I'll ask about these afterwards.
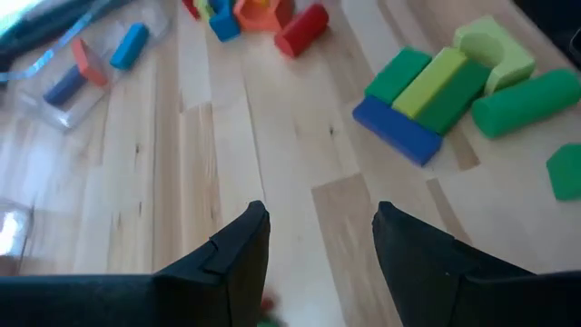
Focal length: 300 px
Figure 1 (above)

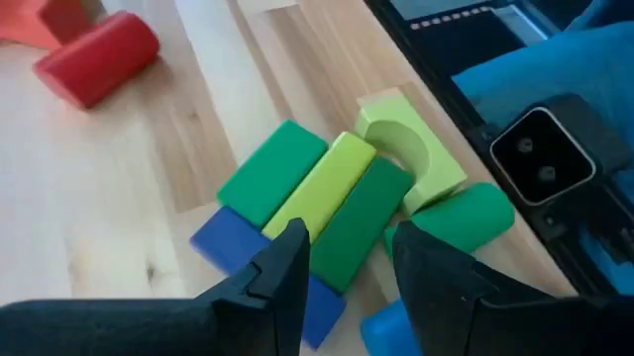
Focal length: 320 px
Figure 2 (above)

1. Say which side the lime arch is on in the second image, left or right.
Right.
